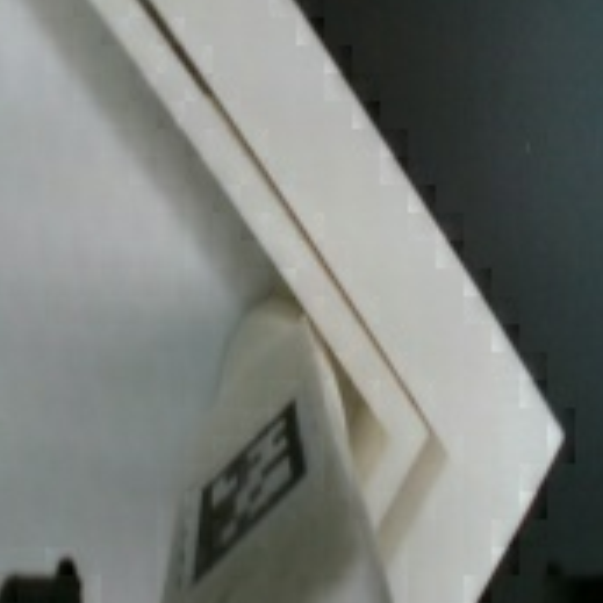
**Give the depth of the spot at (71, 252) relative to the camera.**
0.147 m

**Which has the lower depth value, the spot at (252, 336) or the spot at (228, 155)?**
the spot at (228, 155)

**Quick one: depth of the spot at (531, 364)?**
0.160 m

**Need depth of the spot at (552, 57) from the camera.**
0.151 m

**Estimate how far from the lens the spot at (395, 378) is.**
0.129 m

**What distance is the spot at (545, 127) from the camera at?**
0.153 m

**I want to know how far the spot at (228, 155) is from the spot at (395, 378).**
0.048 m

